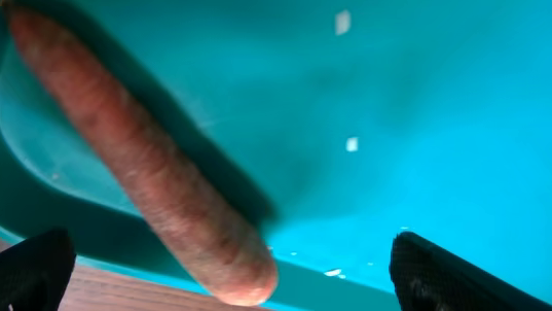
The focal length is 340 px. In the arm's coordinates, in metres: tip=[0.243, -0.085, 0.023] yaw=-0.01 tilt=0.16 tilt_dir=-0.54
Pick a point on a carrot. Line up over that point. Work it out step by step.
Carrot: pixel (215, 243)
Spot straight below the gripper: (224, 202)
Offset right in the picture ≈ -0.004 m
Offset up in the picture ≈ -0.010 m
Picture right, in the arm's axes = (cos(yaw), sin(yaw)) = (cos(-0.01), sin(-0.01)) = (1.000, -0.010)
Picture up, in the arm's axes = (-sin(yaw), cos(yaw)) = (0.010, 1.000)
Move = offset right * picture right + offset up * picture up = -0.004 * (1.000, -0.010) + (-0.010) * (0.010, 1.000) = (-0.004, -0.010) m
Goal = tip + move = (0.243, -0.085) + (-0.004, -0.010) = (0.239, -0.095) m
Length of the move = sqrt((-0.004)^2 + (-0.010)^2) = 0.011 m
Already lined up (within 0.02 m)? 0.011 < 0.02, so yes
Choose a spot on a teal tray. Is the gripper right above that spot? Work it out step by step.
Teal tray: pixel (269, 85)
Spot straight below the gripper: (224, 202)
Offset right in the picture ≈ 0.017 m
Offset up in the picture ≈ 0.034 m
Picture right, in the arm's axes = (cos(yaw), sin(yaw)) = (cos(-0.01), sin(-0.01)) = (1.000, -0.010)
Picture up, in the arm's axes = (-sin(yaw), cos(yaw)) = (0.010, 1.000)
Move = offset right * picture right + offset up * picture up = 0.017 * (1.000, -0.010) + 0.034 * (0.010, 1.000) = (0.017, 0.034) m
Goal = tip + move = (0.243, -0.085) + (0.017, 0.034) = (0.260, -0.051) m
Length of the move = sqrt(0.017^2 + 0.034^2) = 0.038 m
Lined up (within 0.02 m)? 0.038 >= 0.02, so no
